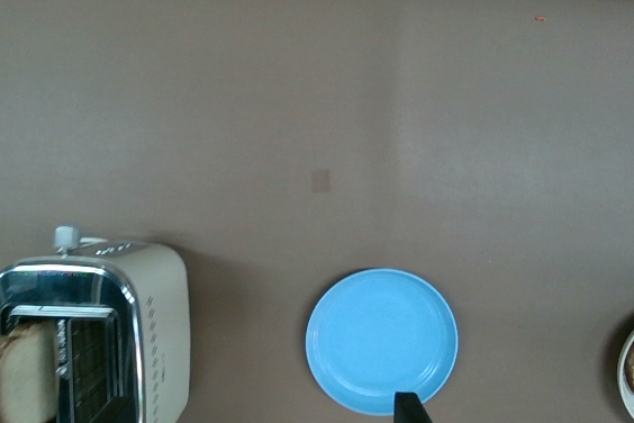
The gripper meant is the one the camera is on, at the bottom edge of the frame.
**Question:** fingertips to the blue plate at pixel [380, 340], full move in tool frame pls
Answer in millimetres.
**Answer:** Measured from the fingertips in the end effector's frame, the blue plate at pixel [380, 340] lies 123 mm to the right, 112 mm down and 411 mm forward.

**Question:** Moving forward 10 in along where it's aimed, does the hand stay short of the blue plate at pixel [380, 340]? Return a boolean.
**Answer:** true

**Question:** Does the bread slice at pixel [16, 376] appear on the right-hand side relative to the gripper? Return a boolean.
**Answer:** false

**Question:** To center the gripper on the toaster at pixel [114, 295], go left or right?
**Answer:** Confirmed: left.

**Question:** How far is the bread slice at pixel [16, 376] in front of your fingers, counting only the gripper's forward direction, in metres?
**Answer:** Roughly 0.224 m ahead of the tips.

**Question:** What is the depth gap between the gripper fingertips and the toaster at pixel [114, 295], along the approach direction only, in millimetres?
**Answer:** Around 245 mm to go.

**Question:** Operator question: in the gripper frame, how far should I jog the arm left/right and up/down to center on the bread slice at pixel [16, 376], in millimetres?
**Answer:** It's 246 mm to the left and 85 mm down in the gripper's frame.

